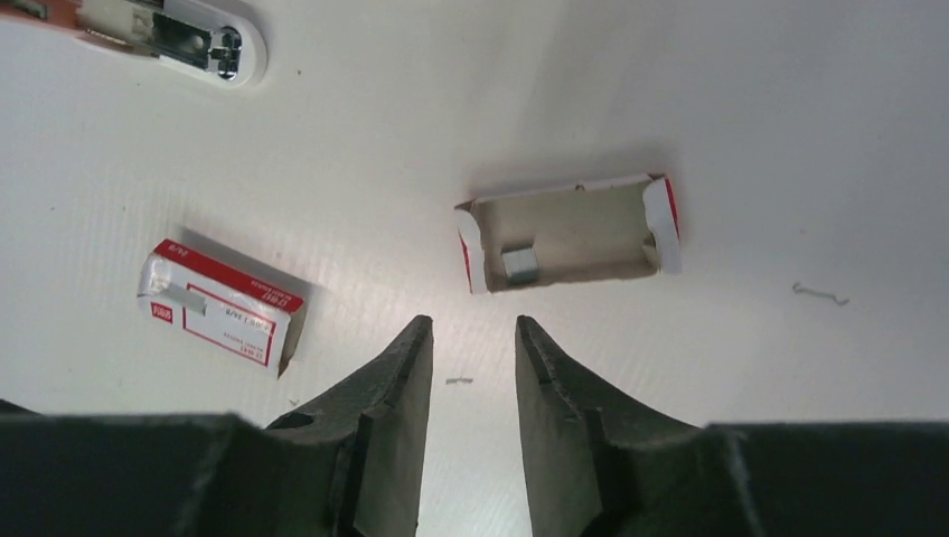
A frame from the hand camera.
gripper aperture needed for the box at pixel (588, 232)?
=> 0.038 meters
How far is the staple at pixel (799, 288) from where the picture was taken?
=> 0.185 meters
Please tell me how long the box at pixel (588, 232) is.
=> 0.081 meters
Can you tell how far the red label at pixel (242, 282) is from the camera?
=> 0.207 meters
